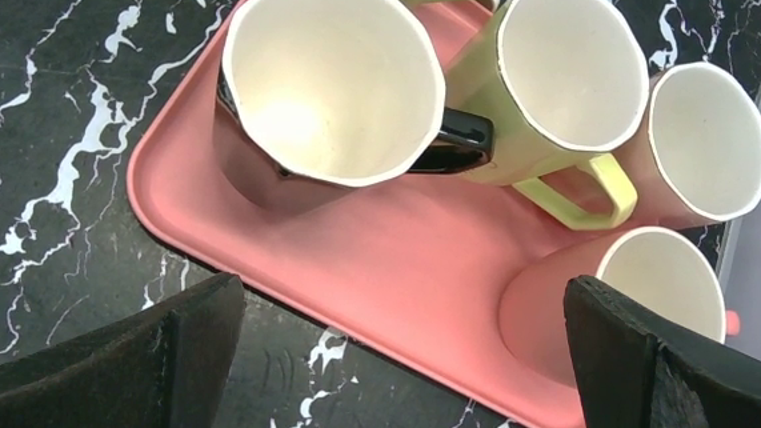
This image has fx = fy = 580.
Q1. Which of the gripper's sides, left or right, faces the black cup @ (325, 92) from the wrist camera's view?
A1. Left.

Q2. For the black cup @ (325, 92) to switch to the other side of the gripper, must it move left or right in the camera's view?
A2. Right.

